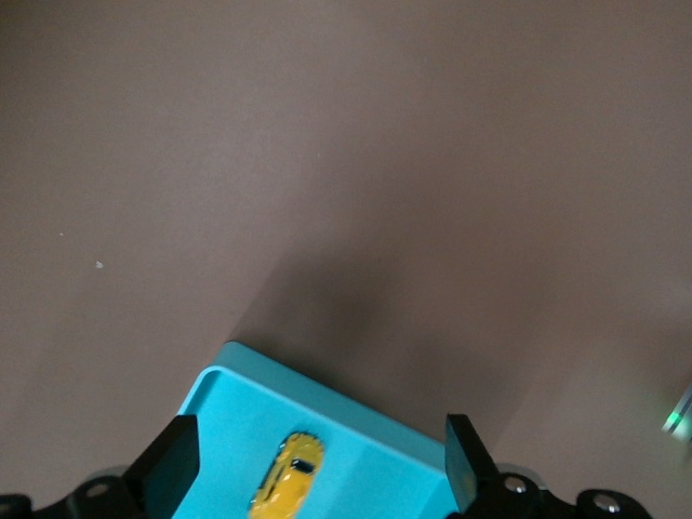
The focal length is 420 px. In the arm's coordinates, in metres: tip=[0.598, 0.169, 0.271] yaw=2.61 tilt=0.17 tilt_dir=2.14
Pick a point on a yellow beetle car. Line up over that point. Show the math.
Yellow beetle car: pixel (287, 483)
Spot straight below the gripper: (298, 281)
Gap right in the picture ≈ -0.022 m
Gap up in the picture ≈ -0.202 m
Picture right, in the arm's axes = (cos(yaw), sin(yaw)) = (cos(2.61), sin(2.61)) = (-0.862, 0.507)
Picture up, in the arm's axes = (-sin(yaw), cos(yaw)) = (-0.507, -0.862)
Move = gap right × picture right + gap up × picture up = -0.022 × (-0.862, 0.507) + (-0.202) × (-0.507, -0.862) = (0.121, 0.163) m
Goal = tip + move = (0.598, 0.169) + (0.121, 0.163) = (0.719, 0.332) m
Length of the move = √(0.121² + 0.163²) = 0.203 m
Lined up already (within 0.02 m)? 0.203 ≥ 0.02, so no
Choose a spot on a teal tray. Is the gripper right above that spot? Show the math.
Teal tray: pixel (383, 469)
Spot straight below the gripper: (298, 281)
Gap right in the picture ≈ 0.087 m
Gap up in the picture ≈ -0.224 m
Picture right, in the arm's axes = (cos(yaw), sin(yaw)) = (cos(2.61), sin(2.61)) = (-0.862, 0.507)
Picture up, in the arm's axes = (-sin(yaw), cos(yaw)) = (-0.507, -0.862)
Move = gap right × picture right + gap up × picture up = 0.087 × (-0.862, 0.507) + (-0.224) × (-0.507, -0.862) = (0.039, 0.237) m
Goal = tip + move = (0.598, 0.169) + (0.039, 0.237) = (0.637, 0.406) m
Length of the move = √(0.039² + 0.237²) = 0.240 m
Lined up (within 0.02 m)? 0.240 ≥ 0.02, so no
